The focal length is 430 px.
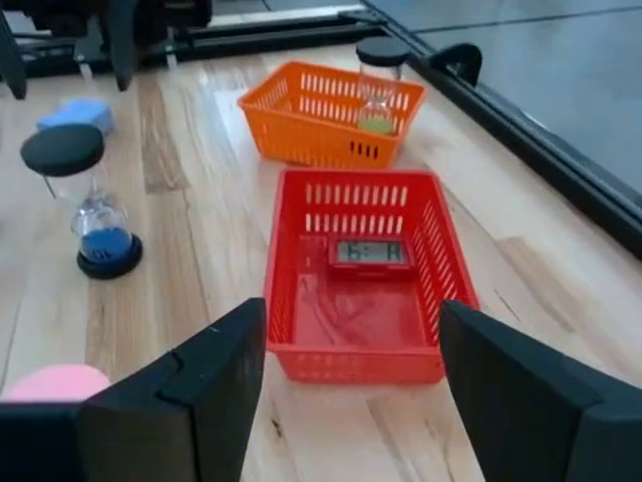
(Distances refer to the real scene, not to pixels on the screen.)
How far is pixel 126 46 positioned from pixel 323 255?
0.608 ft

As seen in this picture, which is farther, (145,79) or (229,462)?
(145,79)

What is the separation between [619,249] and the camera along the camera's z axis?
348 millimetres

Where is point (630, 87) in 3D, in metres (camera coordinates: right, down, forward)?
(1.913, -0.947, 2.703)

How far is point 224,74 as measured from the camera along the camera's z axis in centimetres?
56.6

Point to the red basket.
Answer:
(290, 273)

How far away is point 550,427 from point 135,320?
270 mm

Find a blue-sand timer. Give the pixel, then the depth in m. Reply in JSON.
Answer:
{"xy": [86, 201], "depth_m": 0.277}

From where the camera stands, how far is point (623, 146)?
2.219 m

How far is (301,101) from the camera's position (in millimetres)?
466

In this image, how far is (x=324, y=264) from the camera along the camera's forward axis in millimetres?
323

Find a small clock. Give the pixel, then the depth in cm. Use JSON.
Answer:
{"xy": [368, 252], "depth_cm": 31.6}

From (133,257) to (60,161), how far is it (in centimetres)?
9.3

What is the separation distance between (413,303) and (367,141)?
15.0 cm

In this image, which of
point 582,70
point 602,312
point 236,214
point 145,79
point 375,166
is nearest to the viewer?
point 602,312

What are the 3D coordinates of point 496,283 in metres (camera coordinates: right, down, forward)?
(0.128, 0.031, 0.318)

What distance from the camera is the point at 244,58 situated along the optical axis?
60.8 cm

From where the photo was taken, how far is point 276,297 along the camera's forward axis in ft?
0.794

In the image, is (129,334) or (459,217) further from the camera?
(459,217)

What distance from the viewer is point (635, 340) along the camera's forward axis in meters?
0.285
